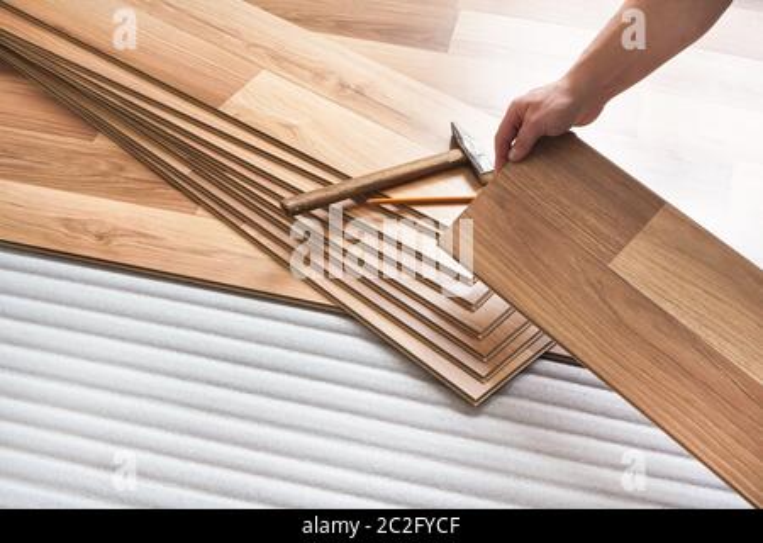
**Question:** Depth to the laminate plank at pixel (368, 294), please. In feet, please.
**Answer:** 5.3 feet

